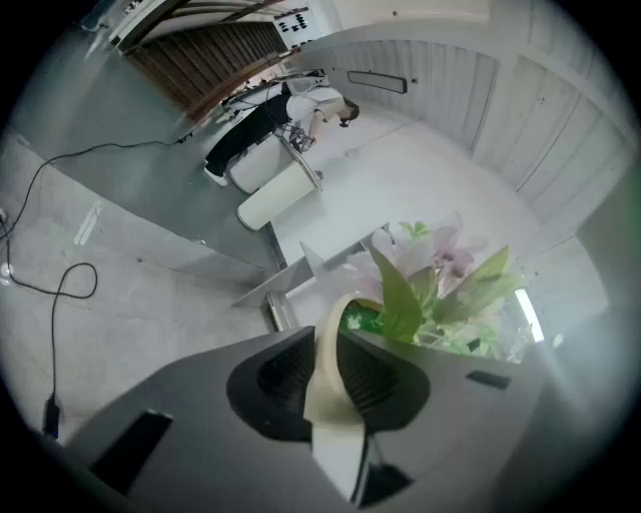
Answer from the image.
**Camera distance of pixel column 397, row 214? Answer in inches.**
approx. 48.7 inches

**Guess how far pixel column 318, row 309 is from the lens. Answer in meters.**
approx. 1.209 meters

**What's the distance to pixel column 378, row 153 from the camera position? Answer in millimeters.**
approx. 1507 millimeters

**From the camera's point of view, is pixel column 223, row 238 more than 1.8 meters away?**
no

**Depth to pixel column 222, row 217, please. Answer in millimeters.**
approx. 1031 millimeters

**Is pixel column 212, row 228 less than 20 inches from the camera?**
no

